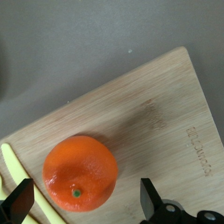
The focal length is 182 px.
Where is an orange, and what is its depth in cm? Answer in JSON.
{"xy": [79, 172], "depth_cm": 16.2}
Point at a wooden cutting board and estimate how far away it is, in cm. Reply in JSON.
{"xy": [158, 121], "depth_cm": 20.2}
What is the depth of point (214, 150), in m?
0.208
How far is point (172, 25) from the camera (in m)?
0.184
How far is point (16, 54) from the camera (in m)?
0.201
